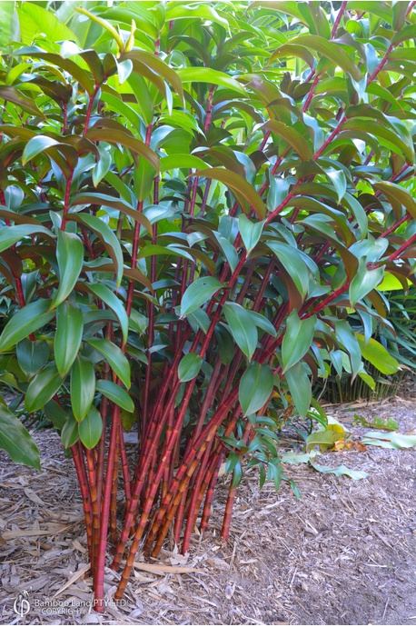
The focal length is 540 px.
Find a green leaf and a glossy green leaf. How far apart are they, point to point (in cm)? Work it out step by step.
Green leaf: pixel (114, 205), depth ≈ 130.2 cm
Glossy green leaf: pixel (67, 264), depth ≈ 123.2 cm
Offset in the image plane ≈ 17.6 cm
Depth offset = 130.2 - 123.2 = 7.0 cm
Straight-line distance = √(offset in the image plane² + depth offset²) = √(17.6² + 7.0²) = 18.9 cm
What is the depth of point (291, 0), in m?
1.471
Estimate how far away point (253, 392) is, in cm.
157.6
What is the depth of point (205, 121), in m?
1.695
